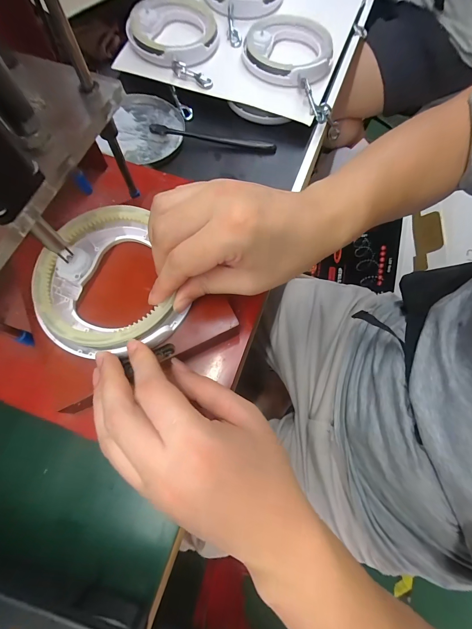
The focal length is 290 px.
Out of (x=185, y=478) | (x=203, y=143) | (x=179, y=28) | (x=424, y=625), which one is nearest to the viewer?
(x=185, y=478)

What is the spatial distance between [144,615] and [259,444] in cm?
18.9

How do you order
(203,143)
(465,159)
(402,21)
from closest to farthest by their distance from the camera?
(465,159)
(203,143)
(402,21)

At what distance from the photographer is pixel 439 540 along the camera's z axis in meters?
0.317

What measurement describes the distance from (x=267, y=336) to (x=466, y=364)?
0.314 metres

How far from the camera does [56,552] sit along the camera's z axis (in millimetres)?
240

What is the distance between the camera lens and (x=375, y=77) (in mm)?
715

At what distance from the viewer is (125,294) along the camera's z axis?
0.250 metres

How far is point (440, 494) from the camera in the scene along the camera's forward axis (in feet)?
0.978

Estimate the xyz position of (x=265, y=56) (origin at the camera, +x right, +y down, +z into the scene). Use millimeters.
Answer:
(42, -366, 406)

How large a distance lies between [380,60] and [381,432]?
0.861 m

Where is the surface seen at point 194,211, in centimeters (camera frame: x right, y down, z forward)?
(-2.7, -6.6, 18.4)

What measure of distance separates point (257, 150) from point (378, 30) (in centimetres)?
61.6

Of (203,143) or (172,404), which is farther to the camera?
(203,143)

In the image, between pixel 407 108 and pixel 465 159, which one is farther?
pixel 407 108

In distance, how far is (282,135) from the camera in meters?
0.410

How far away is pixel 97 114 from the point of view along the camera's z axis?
199 millimetres

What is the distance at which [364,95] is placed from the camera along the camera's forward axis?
29.50 inches

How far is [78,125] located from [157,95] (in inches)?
11.42

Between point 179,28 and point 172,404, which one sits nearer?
point 172,404

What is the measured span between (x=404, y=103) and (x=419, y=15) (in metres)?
0.178

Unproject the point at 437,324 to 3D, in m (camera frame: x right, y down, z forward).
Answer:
(0.226, 0.011, 0.320)

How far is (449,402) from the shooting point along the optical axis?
0.922 ft
